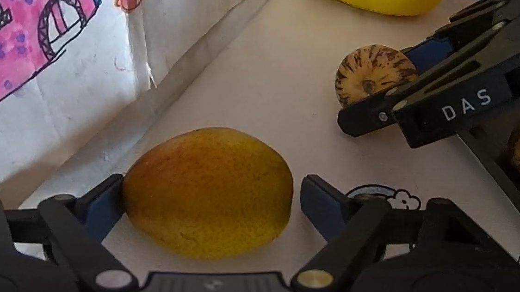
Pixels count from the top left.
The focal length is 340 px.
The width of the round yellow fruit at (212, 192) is 6.3 centimetres.
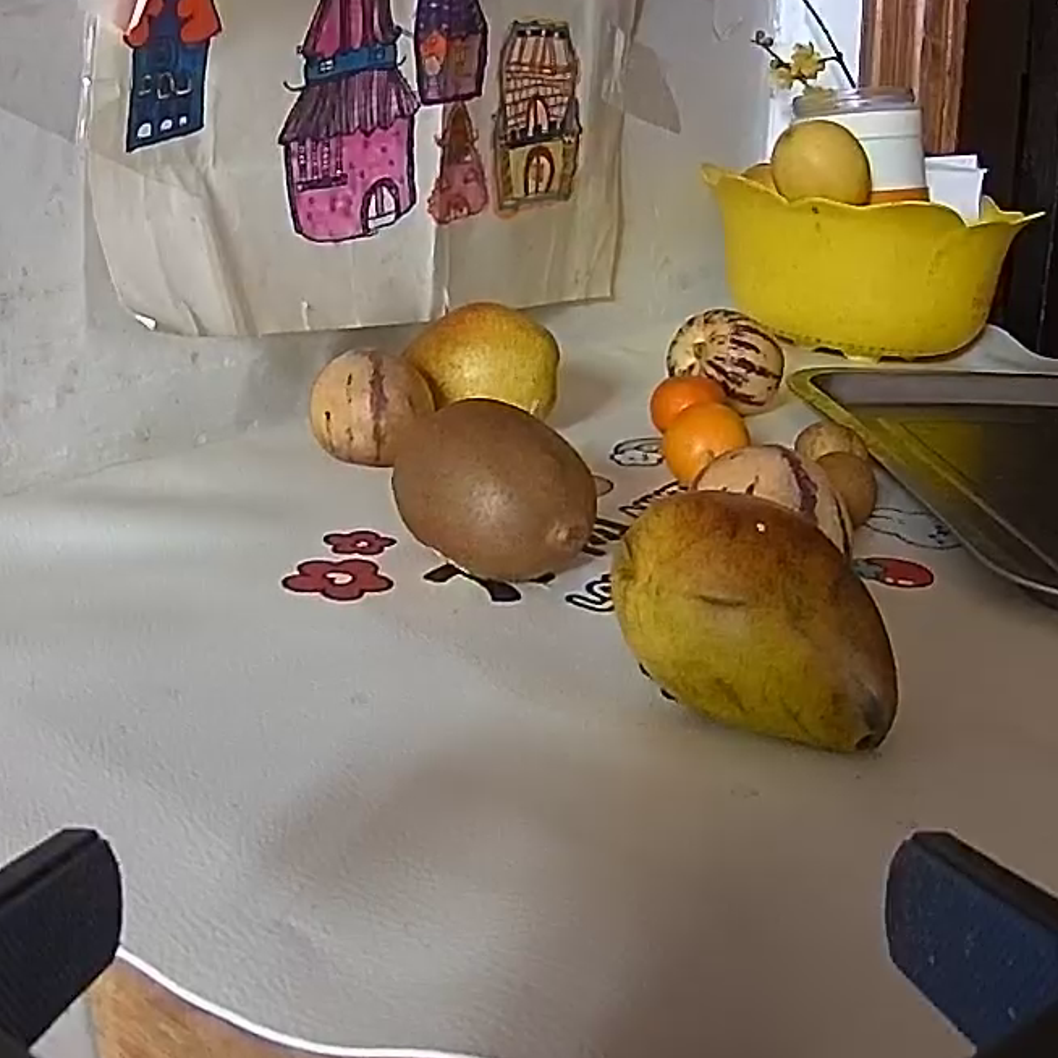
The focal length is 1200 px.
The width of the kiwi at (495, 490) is 6.2 centimetres.
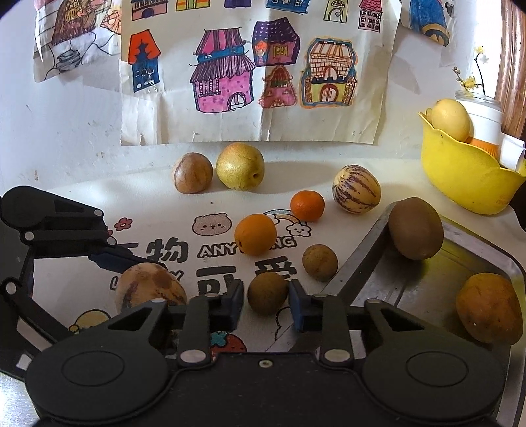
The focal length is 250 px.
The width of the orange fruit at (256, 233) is 3.3 centimetres.
